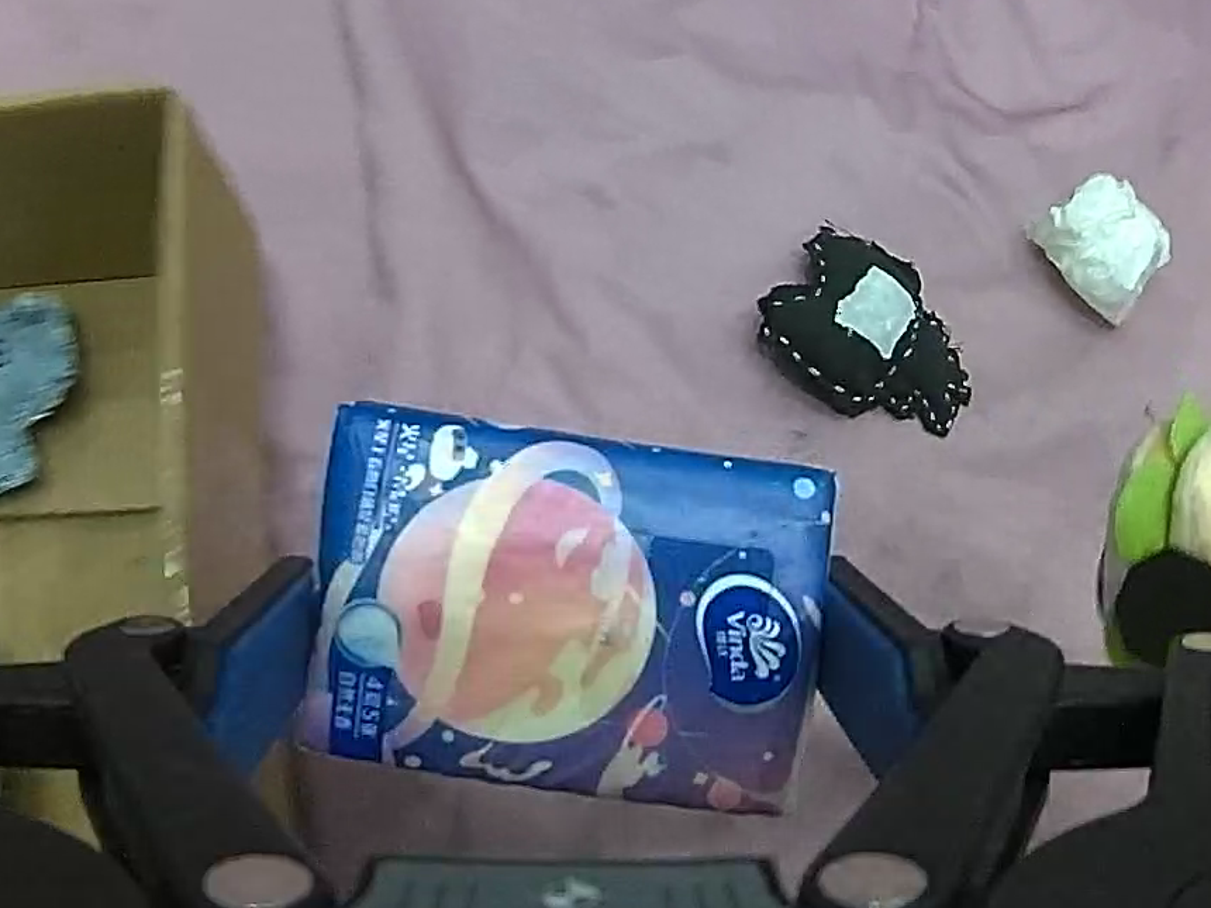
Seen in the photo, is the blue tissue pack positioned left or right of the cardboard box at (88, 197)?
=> right
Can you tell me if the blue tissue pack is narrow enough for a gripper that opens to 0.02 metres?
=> no
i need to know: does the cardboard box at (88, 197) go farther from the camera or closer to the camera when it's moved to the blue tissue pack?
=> closer
